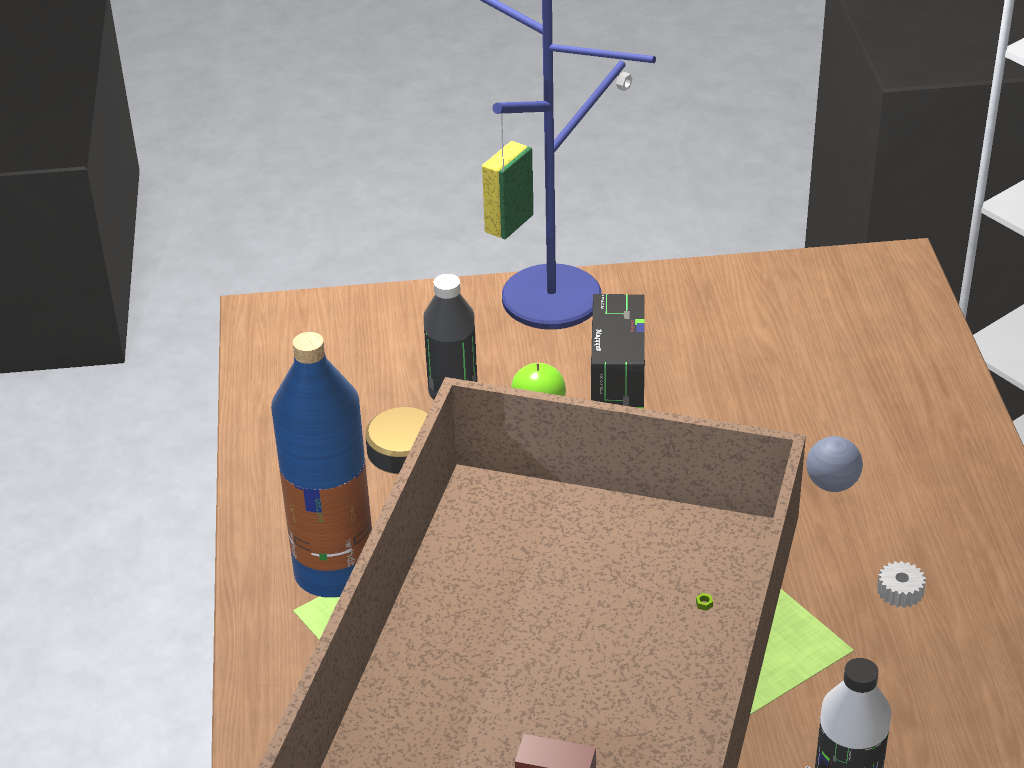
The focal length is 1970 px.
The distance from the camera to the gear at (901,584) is 2.05 m.
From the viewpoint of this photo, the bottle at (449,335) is 2.26 m away.
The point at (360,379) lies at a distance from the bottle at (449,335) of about 0.16 m.
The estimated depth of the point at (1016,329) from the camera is 2.96 m.
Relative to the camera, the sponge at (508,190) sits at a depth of 2.28 m.
